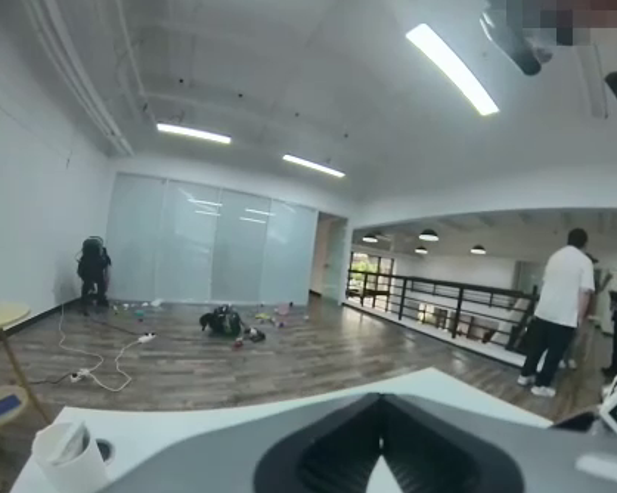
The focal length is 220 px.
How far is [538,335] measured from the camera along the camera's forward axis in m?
1.300

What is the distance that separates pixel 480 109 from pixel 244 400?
3.222m

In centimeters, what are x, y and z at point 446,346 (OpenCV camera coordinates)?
(194.3, 141.2, 257.8)

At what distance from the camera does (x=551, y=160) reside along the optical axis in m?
1.770

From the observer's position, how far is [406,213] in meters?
4.090

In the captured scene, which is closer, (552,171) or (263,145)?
(552,171)

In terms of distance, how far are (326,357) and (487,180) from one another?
3303 mm

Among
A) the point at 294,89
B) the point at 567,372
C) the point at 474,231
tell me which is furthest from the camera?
the point at 474,231

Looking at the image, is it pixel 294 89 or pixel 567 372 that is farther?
pixel 294 89

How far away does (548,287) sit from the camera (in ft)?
4.211

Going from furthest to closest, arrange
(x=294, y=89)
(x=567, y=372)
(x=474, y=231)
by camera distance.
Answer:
(x=474, y=231), (x=294, y=89), (x=567, y=372)

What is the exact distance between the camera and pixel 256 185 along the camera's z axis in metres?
4.846

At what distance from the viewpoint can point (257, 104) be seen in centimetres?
382.0

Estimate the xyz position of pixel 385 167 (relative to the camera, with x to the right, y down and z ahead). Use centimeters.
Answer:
(166.3, -185.2, 488.6)

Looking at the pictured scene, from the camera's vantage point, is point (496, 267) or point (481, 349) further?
point (496, 267)

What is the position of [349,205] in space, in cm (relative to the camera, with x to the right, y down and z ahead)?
(98.7, -104.1, 567.3)

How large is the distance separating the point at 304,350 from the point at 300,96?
3745mm

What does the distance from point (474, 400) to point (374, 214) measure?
4.954 m

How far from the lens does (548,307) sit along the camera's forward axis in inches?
48.00

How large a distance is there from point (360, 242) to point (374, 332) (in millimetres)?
2879

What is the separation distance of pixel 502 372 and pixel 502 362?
0.398m

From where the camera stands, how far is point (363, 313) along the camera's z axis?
179.31 inches

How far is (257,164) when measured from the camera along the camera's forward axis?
4.856m
